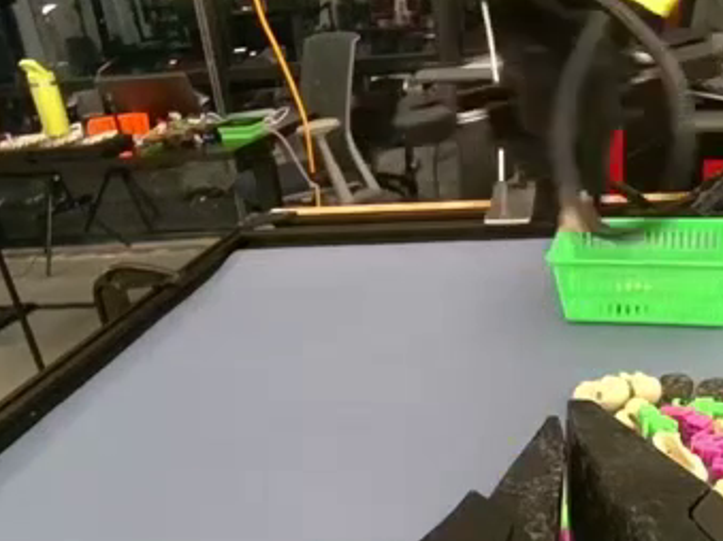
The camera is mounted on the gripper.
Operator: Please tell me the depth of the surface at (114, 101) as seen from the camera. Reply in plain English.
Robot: Measured from the camera, the surface at (114, 101) is 217.7 cm away.
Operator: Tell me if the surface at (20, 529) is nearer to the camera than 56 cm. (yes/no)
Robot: Yes.
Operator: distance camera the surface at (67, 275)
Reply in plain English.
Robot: Looking through the camera, the surface at (67, 275) is about 325.2 cm away.
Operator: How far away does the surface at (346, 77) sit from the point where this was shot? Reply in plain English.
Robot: In camera coordinates, the surface at (346, 77) has a depth of 270.3 cm.
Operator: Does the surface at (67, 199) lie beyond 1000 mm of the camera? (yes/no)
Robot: Yes.
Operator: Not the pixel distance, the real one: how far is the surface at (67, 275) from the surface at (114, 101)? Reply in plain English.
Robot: The surface at (114, 101) lies at a distance from the surface at (67, 275) of about 131.6 cm.
